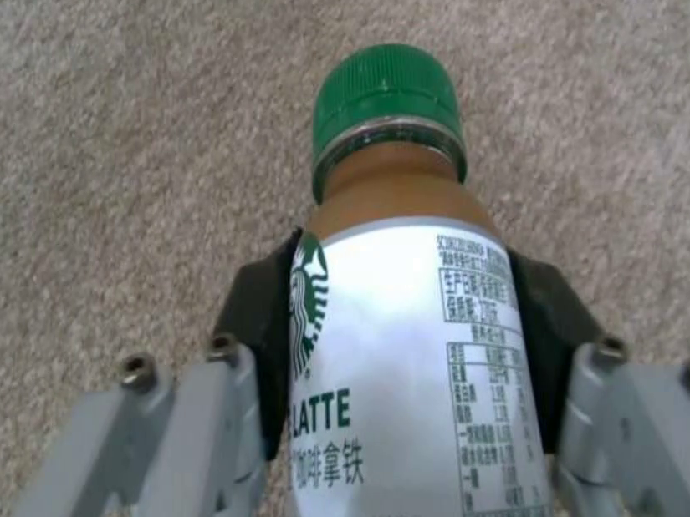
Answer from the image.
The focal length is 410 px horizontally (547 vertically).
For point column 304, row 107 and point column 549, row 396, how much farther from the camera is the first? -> Measured from the camera, point column 304, row 107 sits behind point column 549, row 396 by 0.06 m.
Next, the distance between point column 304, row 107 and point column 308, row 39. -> The distance separating point column 304, row 107 and point column 308, row 39 is roughly 0.02 m.
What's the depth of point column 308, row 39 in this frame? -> Measured from the camera, point column 308, row 39 is 0.15 m away.
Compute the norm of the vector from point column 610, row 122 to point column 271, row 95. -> The distance separating point column 610, row 122 and point column 271, row 95 is roughly 0.11 m.
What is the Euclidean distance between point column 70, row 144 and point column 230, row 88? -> Point column 70, row 144 and point column 230, row 88 sit about 0.06 m from each other.
